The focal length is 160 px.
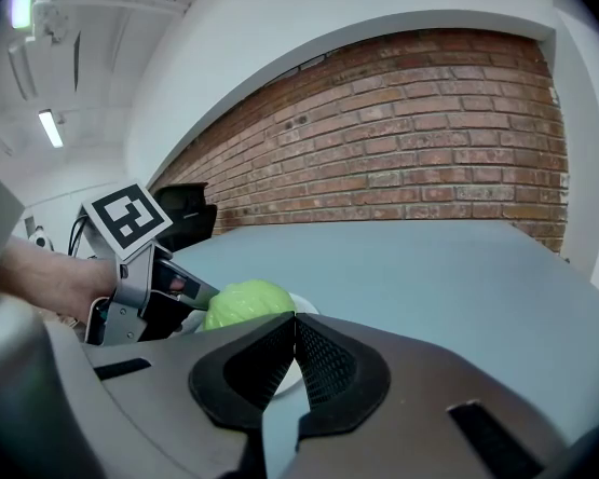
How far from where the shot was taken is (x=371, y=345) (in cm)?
6.6

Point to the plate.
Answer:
(300,304)

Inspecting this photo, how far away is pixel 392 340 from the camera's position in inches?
2.72

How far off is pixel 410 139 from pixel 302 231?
487 mm

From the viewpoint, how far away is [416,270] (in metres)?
0.248

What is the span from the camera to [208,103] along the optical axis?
0.608 metres

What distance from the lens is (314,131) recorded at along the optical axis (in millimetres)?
558

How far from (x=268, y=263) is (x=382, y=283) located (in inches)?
9.93

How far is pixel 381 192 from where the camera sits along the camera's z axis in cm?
51.9

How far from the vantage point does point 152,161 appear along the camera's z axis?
1218mm

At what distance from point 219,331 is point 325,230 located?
1.657 feet

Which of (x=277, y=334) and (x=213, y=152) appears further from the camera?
(x=213, y=152)

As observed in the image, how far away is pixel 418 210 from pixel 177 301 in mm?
640

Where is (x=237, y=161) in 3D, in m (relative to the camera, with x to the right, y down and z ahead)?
(-0.339, -0.430, 0.807)

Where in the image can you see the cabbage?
[249, 304]

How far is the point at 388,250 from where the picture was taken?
33.5 centimetres

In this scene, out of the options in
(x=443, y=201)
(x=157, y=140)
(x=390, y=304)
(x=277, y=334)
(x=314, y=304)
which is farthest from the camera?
(x=157, y=140)

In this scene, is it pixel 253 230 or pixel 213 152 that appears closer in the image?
pixel 253 230

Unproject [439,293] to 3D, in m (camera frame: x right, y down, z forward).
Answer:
(0.195, 0.078, 0.183)
